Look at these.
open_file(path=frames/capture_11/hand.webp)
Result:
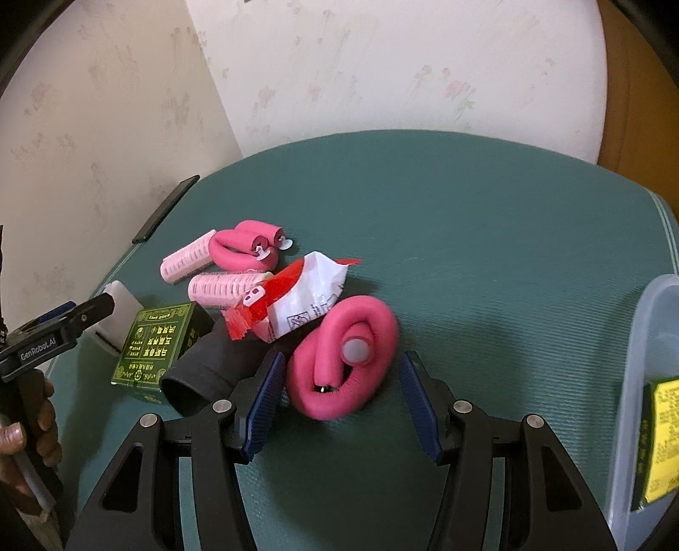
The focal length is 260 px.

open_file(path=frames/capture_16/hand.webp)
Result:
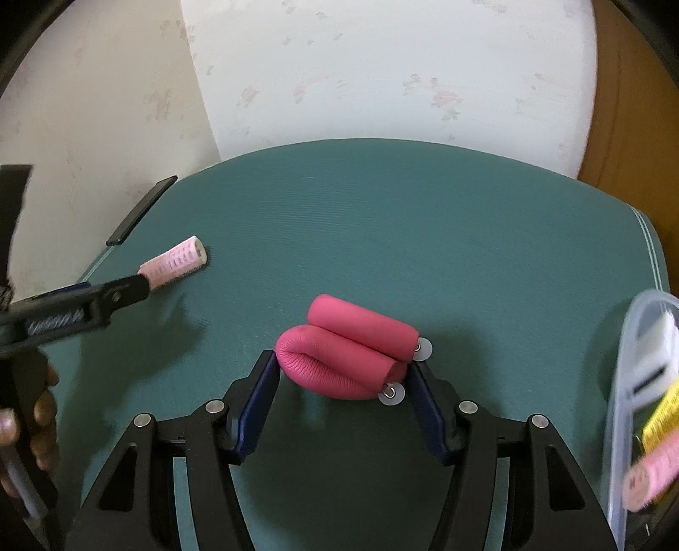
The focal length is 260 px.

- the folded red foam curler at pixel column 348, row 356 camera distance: 97 millimeters
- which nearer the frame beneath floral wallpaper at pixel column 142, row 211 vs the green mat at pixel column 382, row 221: the green mat
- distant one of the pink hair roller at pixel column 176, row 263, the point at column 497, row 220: the pink hair roller at pixel column 176, row 263
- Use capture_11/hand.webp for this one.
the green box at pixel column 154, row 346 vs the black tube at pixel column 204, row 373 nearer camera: the black tube
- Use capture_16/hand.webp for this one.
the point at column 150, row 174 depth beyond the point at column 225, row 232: 170 millimeters
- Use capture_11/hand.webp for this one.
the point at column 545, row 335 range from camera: 109 millimeters
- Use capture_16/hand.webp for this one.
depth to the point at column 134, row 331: 165 millimeters
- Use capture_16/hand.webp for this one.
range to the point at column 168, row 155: 410 millimeters
